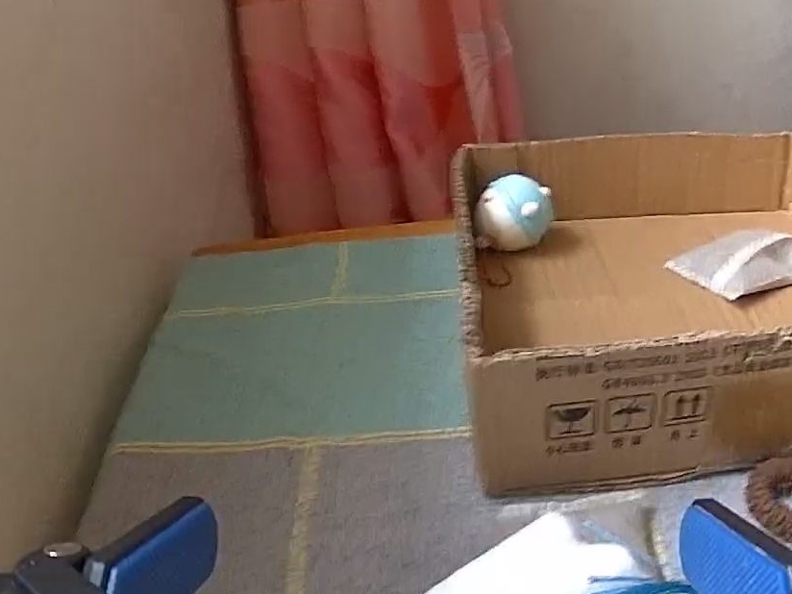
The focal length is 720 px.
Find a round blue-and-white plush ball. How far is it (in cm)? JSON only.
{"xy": [517, 210], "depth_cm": 43.5}
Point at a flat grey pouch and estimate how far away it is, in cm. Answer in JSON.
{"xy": [750, 264], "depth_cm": 39.1}
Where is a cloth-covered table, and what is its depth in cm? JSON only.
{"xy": [284, 383], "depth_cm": 38.8}
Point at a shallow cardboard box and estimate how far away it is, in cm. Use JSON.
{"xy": [735, 402], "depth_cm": 28.4}
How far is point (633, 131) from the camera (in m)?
1.244
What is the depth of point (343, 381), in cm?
38.5
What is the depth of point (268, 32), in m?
0.727
